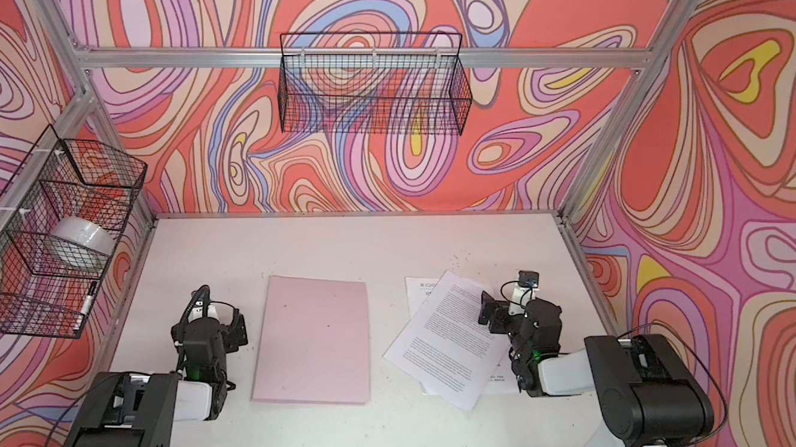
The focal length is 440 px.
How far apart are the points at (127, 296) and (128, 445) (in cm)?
74.0
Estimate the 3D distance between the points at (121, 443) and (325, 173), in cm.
86.2
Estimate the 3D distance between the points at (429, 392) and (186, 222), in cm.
82.2
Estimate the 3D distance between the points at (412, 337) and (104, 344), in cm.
71.8
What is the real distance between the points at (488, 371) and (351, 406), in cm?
30.2
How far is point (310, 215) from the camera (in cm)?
128.0
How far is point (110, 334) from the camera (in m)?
1.04
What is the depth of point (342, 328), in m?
0.99
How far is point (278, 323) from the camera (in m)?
0.99
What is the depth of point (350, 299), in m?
1.05
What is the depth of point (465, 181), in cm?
120.7
